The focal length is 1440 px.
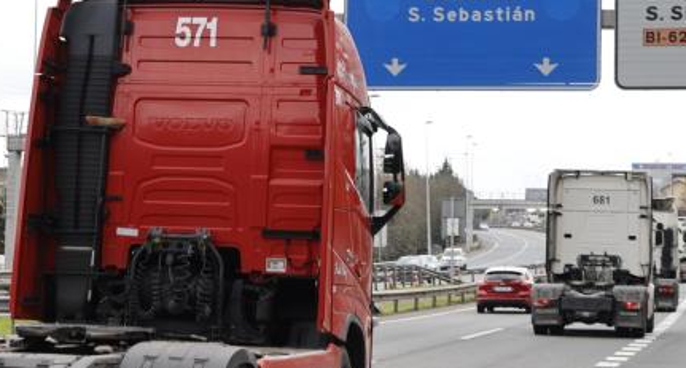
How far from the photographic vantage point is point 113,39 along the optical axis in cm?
1001

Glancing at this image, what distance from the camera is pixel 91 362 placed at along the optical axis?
763 cm

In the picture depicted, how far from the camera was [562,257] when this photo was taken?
1247 inches

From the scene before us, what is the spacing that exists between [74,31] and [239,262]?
79.0 inches

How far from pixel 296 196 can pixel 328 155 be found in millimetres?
530

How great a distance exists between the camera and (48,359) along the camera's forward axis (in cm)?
764

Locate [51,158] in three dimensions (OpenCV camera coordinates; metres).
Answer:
(-2.02, -0.18, 9.90)

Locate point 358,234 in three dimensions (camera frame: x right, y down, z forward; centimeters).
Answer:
(12, 37, 1054)

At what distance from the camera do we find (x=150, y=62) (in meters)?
10.0

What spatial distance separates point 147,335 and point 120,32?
95.1 inches

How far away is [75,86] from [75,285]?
54.5 inches

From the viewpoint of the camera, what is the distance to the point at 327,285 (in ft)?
30.3

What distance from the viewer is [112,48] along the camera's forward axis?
9981mm

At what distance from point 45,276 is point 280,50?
2.27 meters

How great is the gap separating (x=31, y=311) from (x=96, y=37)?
6.41 feet

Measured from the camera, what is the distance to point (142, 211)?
32.2ft

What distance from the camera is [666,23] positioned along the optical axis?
16.9m

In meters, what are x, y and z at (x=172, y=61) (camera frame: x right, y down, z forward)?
(-1.19, -0.86, 10.01)
